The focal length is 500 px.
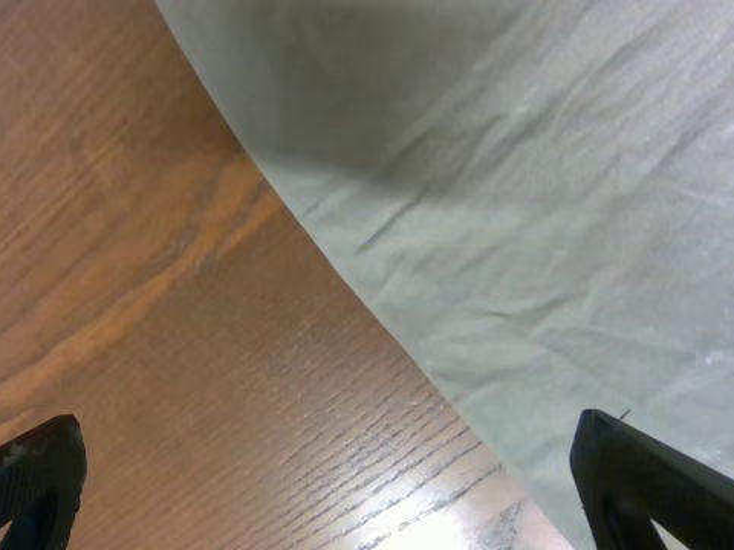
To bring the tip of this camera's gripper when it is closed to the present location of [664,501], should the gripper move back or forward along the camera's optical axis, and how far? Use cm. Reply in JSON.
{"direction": "back", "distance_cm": 2.0}

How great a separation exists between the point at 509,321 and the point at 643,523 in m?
0.149

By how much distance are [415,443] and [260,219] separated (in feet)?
0.437

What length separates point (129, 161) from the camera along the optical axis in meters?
0.253

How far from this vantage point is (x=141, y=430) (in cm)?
25.5

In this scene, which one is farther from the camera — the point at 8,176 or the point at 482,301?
the point at 8,176

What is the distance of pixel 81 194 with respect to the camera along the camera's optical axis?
25.6cm

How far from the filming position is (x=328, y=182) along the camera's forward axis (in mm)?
235

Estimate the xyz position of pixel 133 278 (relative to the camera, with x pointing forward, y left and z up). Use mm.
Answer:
(253, 124, -2)

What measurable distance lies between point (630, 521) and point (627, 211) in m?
0.164

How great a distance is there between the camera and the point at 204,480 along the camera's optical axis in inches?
9.92

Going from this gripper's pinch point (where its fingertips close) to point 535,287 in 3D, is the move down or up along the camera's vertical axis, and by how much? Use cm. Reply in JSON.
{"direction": "up", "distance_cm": 2.9}

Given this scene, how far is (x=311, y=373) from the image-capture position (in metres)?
0.245

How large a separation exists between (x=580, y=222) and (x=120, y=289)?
227 mm

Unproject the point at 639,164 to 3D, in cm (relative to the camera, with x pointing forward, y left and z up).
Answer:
(21.4, -11.2, 4.6)

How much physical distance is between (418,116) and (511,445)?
15.5 centimetres

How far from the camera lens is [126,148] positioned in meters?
0.253

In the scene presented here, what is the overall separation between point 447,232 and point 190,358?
14.4cm

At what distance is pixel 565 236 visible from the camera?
22.1 centimetres

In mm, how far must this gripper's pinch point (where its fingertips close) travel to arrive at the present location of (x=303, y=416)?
158

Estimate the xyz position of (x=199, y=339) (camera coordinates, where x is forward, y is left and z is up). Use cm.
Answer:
(25.1, 8.7, -3.4)

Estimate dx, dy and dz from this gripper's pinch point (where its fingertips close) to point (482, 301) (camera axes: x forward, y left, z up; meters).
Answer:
(0.135, -0.060, 0.022)

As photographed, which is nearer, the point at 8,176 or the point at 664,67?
the point at 664,67

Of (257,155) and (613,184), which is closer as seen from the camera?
(613,184)

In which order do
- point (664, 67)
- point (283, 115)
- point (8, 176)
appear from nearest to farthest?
point (664, 67)
point (283, 115)
point (8, 176)

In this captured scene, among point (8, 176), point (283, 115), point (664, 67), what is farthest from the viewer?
point (8, 176)

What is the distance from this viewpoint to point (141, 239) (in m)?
0.253
